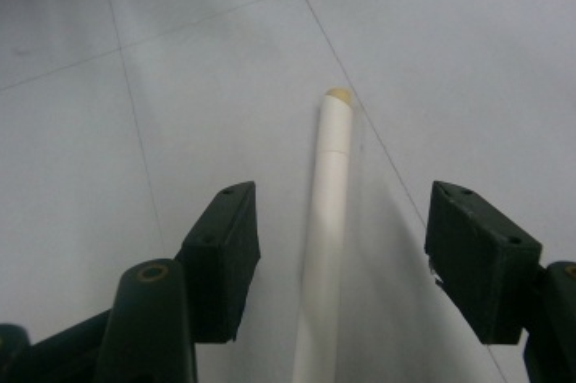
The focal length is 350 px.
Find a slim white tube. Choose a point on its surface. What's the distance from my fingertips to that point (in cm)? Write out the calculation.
Where the fingertips would meet: at (339, 209), depth: about 11.2 cm
Slim white tube: at (317, 315), depth: about 10.9 cm
Forward = object depth - fingertip depth = 10.9 - 11.2 = -0.3 cm
Right of the fingertips: about -0.7 cm
Down from the fingertips: about 3.3 cm
Straight-line distance = sqrt(forward^2 + right^2 + down^2) = sqrt((-0.3)^2 + (-0.7)^2 + 3.3^2) = 3.4 cm
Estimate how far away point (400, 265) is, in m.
0.121
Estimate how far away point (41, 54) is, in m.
0.169
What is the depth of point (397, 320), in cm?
11.5
